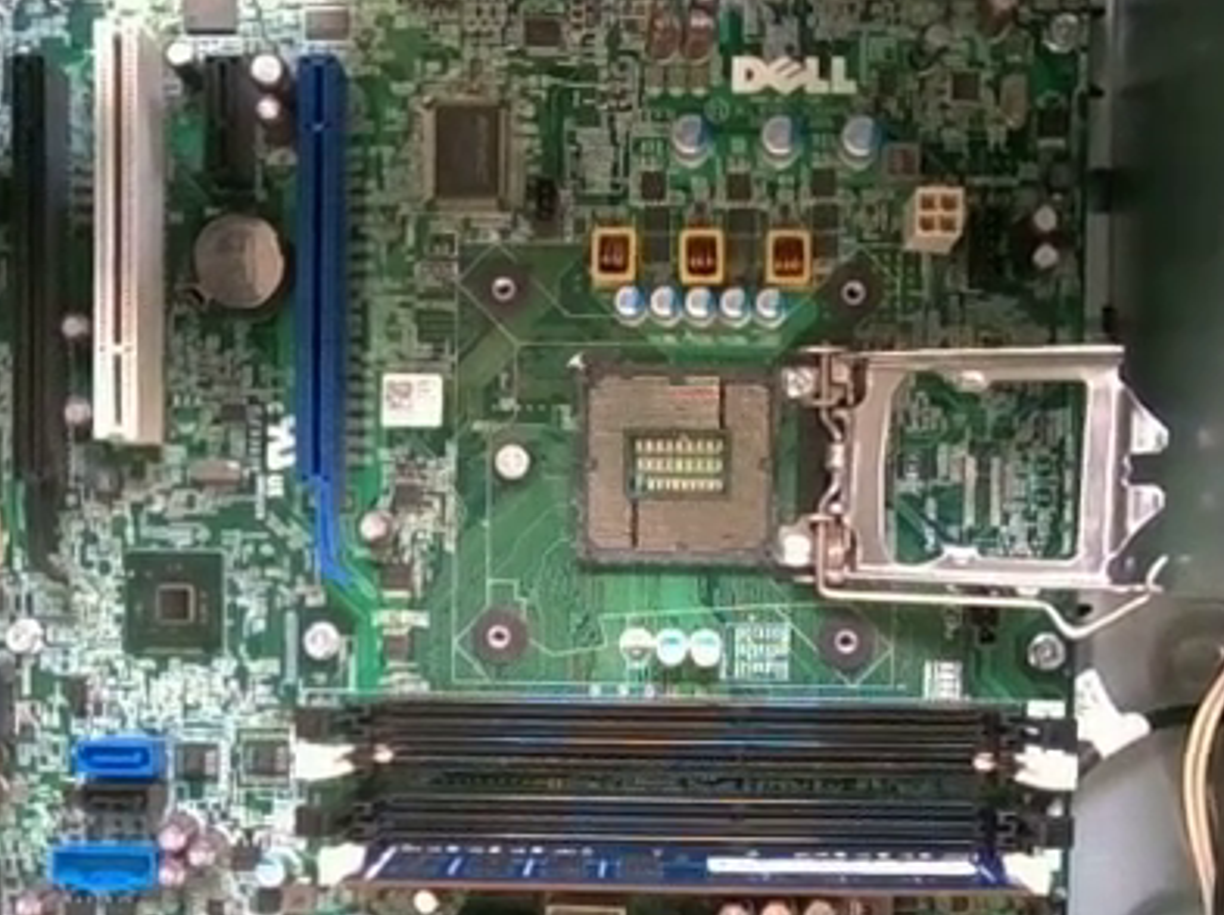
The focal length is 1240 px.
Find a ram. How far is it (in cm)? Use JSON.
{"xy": [683, 866], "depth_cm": 25.0}
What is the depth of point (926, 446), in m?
0.27
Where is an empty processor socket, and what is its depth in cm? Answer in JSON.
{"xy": [668, 455], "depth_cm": 26.7}
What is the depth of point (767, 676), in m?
0.27
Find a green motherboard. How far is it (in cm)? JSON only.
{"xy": [527, 325], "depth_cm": 26.8}
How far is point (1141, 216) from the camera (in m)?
0.26
